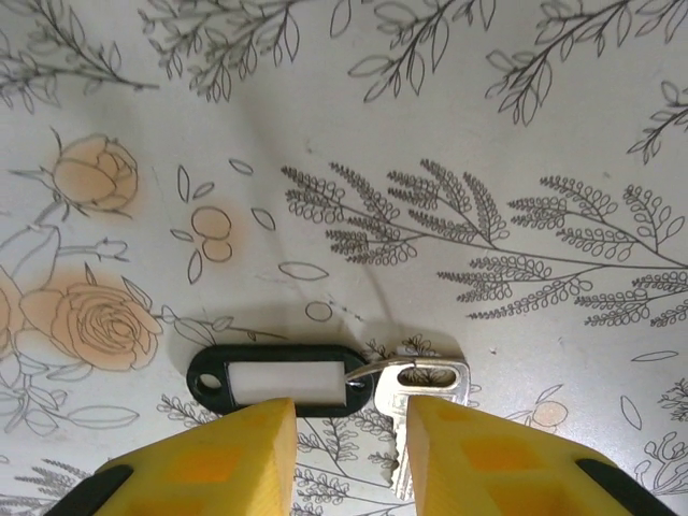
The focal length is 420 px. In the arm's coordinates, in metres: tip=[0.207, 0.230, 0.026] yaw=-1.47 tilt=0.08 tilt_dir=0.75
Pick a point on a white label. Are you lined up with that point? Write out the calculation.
White label: at (282, 378)
Where the gripper would land: (354, 377)
Error right in the picture: about -0.019 m
Error up in the picture: about -0.001 m
Picture right, in the arm's axes = (cos(yaw), sin(yaw)) = (cos(-1.47), sin(-1.47)) = (0.101, -0.995)
Picture up, in the arm's axes = (-sin(yaw), cos(yaw)) = (0.995, 0.101)
Move = error right * picture right + error up * picture up = -0.019 * (0.101, -0.995) + (-0.001) * (0.995, 0.101) = (-0.003, 0.019) m
New position = tip + move = (0.207, 0.230) + (-0.003, 0.019) = (0.204, 0.249) m
Distance to move = sqrt((-0.003)^2 + 0.019^2) = 0.019 m
Lined up (within 0.02 m)? 0.019 < 0.02, so yes
